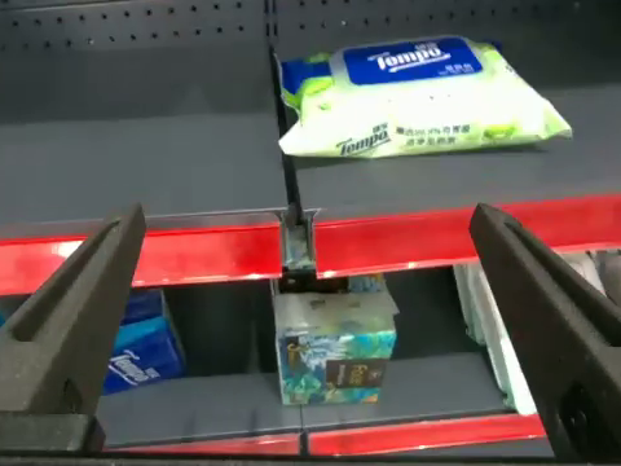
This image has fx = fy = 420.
Checking: how far is pixel (313,174) from my camera right now?
Answer: Pixel (313,174) sits about 0.310 metres away.
Can you see whether pixel (360,339) or pixel (352,95) is farther from the camera?
Answer: Probably pixel (360,339).
Please estimate how far pixel (352,95) lies from pixel (360,339).
Answer: I'd say 0.264 metres.
What's the camera depth reading for pixel (166,174)?
Answer: About 0.307 metres from the camera.
